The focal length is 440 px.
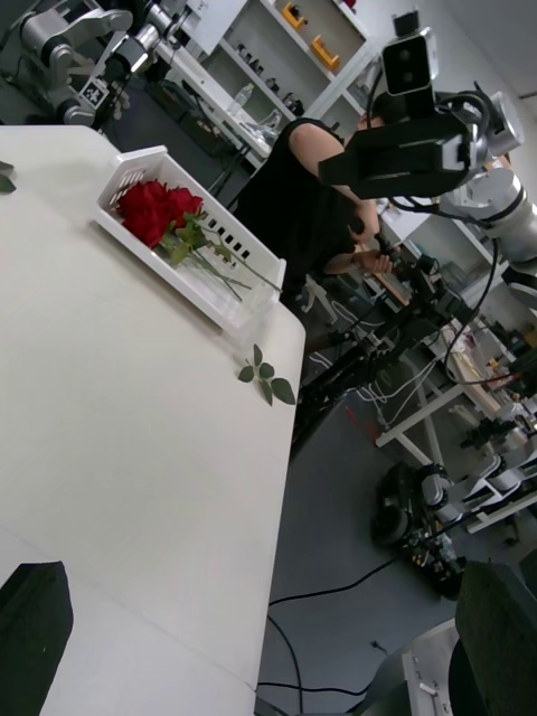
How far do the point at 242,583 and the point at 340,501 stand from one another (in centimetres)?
183.9

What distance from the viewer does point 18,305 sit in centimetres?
52.7

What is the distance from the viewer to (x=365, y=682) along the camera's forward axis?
1578 millimetres

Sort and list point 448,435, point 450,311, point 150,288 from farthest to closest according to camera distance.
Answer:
point 448,435, point 450,311, point 150,288

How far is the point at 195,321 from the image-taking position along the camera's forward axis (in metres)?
0.796

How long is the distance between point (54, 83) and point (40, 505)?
2151 millimetres

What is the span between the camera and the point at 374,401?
3396 mm

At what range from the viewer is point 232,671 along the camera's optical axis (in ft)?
1.395

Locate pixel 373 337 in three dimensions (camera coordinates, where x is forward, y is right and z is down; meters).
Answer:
(1.234, 0.300, -0.059)

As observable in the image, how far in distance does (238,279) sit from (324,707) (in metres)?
1.396

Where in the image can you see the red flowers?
(154, 209)

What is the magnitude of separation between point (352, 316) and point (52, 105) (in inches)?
126.54

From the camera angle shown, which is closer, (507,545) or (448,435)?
(507,545)

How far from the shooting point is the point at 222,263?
100.9 cm

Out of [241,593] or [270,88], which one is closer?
[241,593]

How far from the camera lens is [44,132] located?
84.2cm

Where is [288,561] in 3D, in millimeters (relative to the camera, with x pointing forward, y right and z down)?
(1716, 86, 798)

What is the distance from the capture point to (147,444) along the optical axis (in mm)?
533
